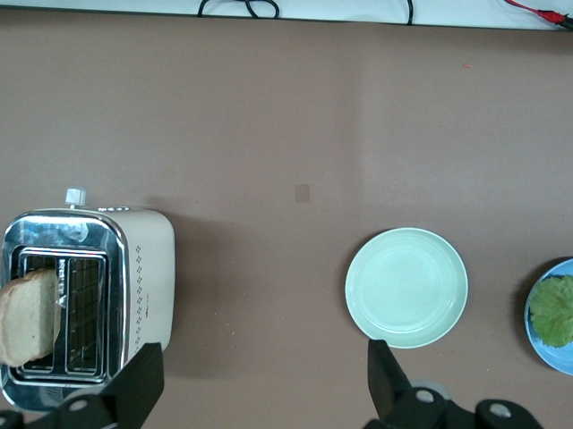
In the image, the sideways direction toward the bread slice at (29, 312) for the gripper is left.
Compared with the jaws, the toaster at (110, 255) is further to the left in the image.
